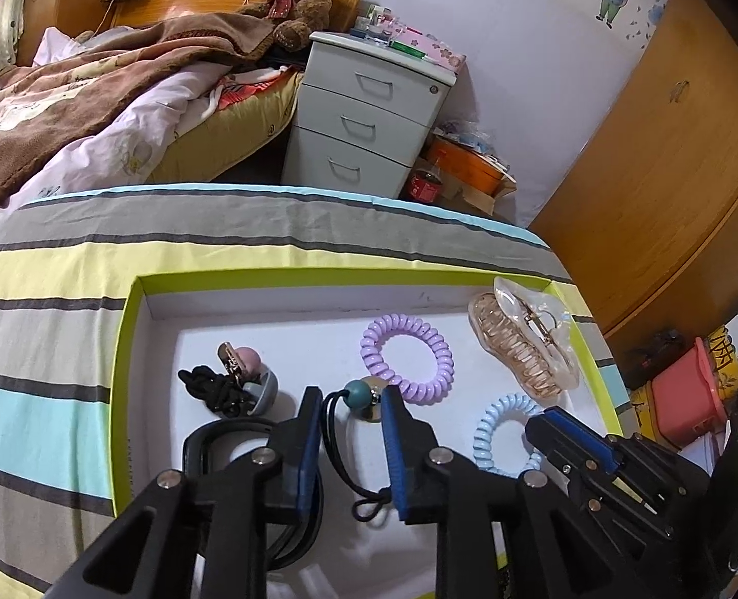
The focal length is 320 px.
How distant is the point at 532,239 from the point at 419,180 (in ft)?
2.331

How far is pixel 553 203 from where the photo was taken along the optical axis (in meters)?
1.131

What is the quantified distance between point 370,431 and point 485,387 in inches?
3.19

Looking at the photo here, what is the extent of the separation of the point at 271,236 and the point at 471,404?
6.29 inches

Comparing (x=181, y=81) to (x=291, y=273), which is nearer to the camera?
(x=291, y=273)

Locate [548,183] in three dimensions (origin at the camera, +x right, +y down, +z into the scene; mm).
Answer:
(802, -522, 1169)

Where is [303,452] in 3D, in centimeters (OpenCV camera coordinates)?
(-1.8, 4.3, 8.0)

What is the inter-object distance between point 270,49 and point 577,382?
3.407 feet

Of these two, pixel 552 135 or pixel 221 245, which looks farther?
pixel 552 135

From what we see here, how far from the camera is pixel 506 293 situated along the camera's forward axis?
17.5 centimetres

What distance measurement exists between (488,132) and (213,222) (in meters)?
1.267

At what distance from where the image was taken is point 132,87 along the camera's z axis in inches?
14.07

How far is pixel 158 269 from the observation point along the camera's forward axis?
149 millimetres

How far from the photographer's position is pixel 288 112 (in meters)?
0.766

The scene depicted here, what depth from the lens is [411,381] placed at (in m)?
0.161

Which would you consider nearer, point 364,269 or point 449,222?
point 364,269

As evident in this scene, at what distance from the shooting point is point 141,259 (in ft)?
0.488

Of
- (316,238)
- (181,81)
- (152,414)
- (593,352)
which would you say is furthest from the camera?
(181,81)

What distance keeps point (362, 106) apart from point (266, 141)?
0.922 feet

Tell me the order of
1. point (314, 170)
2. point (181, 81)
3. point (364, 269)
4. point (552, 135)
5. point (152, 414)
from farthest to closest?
point (552, 135) → point (314, 170) → point (181, 81) → point (364, 269) → point (152, 414)

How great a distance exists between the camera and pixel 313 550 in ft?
0.314

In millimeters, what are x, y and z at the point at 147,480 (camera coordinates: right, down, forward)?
(-87, 71, 86)

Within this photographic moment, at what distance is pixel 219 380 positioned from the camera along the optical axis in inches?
4.44
